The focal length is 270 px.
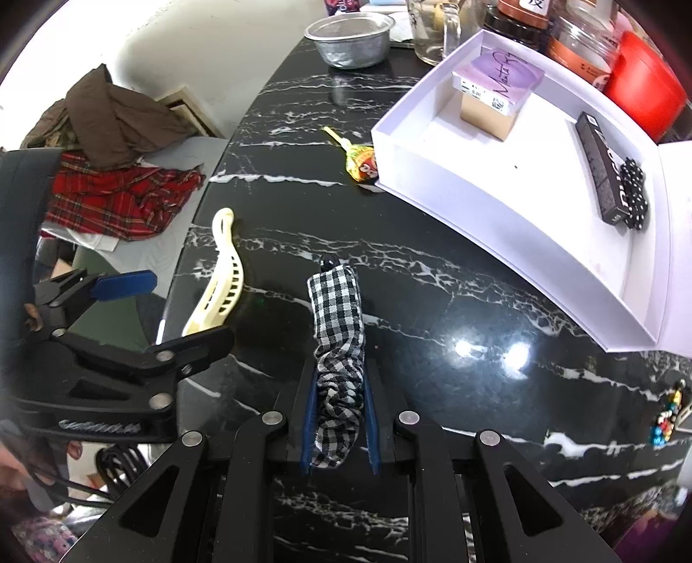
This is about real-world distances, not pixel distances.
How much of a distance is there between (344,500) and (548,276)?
199 mm

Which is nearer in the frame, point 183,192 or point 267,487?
point 267,487

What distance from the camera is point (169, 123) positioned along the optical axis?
1.724 ft

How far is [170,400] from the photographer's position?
7.8 centimetres

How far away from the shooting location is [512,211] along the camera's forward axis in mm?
106

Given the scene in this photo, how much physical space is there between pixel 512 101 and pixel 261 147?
21.7cm

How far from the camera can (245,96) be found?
1.741 feet

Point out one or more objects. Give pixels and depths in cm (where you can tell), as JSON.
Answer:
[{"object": "black-and-white checkered hair clip", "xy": [337, 328], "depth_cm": 11.0}, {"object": "dark bar-shaped package", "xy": [603, 169]}, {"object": "metal bowl", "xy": [350, 39]}, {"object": "red container", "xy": [644, 87]}, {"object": "purple-topped carton", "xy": [497, 93], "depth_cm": 11.7}, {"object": "white box", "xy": [497, 212], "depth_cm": 11.7}]

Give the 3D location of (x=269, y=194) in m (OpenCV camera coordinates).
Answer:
(-0.059, -0.083, 0.203)

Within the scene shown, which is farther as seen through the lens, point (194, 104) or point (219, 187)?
point (194, 104)

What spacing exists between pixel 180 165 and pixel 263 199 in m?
0.644

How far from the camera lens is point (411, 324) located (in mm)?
162

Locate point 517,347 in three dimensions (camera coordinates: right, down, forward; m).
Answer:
(0.114, 0.034, 0.143)

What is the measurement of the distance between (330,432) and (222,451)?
0.046 metres

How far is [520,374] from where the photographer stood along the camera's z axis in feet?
0.457

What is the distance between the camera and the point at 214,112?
599 mm

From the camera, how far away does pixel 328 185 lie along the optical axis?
0.193 metres

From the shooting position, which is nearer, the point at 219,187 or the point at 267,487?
the point at 267,487
